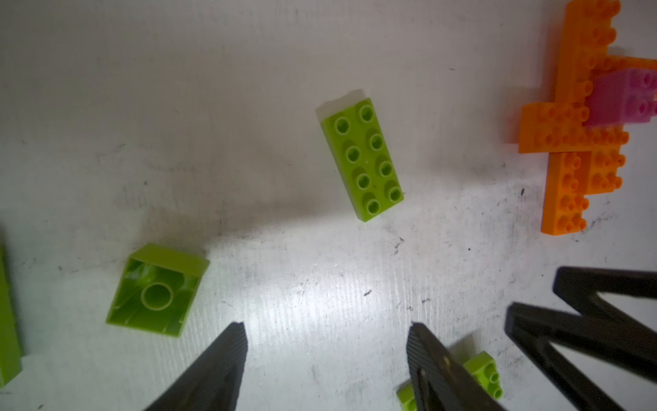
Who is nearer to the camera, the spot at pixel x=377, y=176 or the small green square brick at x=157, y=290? Going with the small green square brick at x=157, y=290.
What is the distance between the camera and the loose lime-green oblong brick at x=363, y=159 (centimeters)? About 14 centimeters.
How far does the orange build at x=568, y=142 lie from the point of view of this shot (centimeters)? I'd estimate 16 centimeters.
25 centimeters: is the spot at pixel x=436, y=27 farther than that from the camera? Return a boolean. false
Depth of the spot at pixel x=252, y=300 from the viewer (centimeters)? I'd say 14 centimeters.
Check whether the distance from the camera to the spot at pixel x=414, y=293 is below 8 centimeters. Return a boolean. false
